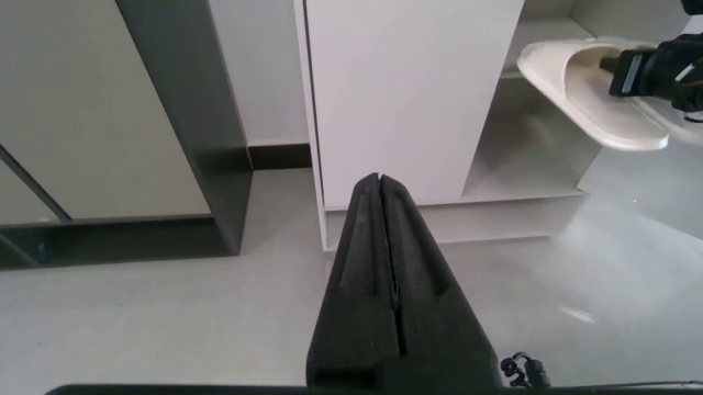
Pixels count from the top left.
* **pixel (x=358, y=113) range from camera:** 495 mm.
* **closest to lens, pixel (x=75, y=24) or pixel (x=613, y=169):** Pixel (x=75, y=24).
* **nearer the camera, pixel (x=278, y=182) or pixel (x=636, y=292):** Pixel (x=636, y=292).
